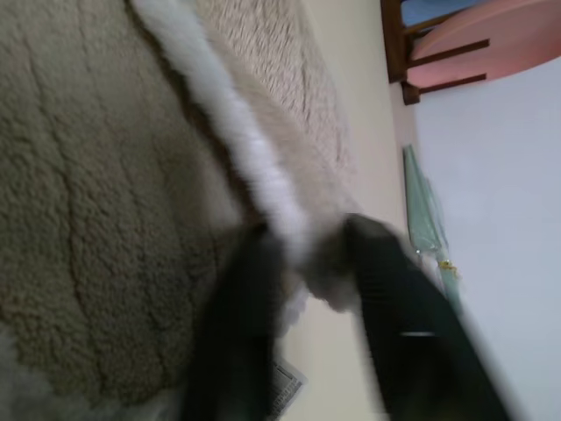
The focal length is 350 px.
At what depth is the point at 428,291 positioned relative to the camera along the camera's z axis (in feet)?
0.224

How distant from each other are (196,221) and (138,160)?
0.020 metres

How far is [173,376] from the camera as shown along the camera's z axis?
0.073 meters

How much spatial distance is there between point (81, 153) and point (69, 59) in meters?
0.019

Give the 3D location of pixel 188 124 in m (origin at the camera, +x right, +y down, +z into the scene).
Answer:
(-0.022, -0.021, 0.085)

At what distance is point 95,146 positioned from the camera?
6.8 centimetres

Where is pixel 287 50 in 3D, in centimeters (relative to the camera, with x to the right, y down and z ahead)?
(0.5, -6.1, 13.2)

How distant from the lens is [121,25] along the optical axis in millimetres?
75

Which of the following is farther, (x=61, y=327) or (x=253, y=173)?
(x=253, y=173)

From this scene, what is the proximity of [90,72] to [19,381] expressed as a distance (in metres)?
0.058

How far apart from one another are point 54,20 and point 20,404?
69mm

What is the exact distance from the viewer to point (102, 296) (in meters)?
0.066

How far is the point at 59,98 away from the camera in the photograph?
2.57 inches

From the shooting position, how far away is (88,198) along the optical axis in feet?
0.214

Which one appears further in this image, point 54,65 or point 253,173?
point 253,173

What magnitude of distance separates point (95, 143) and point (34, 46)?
0.74 inches

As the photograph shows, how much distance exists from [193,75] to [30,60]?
1.38 inches

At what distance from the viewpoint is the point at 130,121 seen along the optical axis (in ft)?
0.244

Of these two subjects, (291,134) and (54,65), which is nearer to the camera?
(54,65)

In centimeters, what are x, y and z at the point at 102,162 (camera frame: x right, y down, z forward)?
(-3.4, -0.9, 6.8)

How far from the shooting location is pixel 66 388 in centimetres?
6.3
